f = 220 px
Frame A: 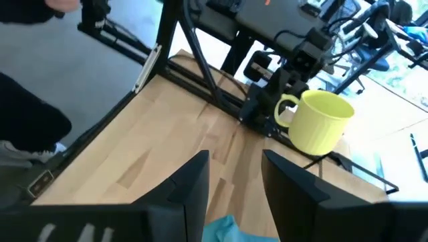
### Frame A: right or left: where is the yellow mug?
right

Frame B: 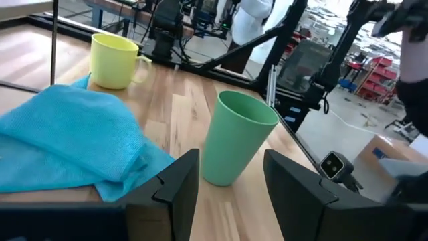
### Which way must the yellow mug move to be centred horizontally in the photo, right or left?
right

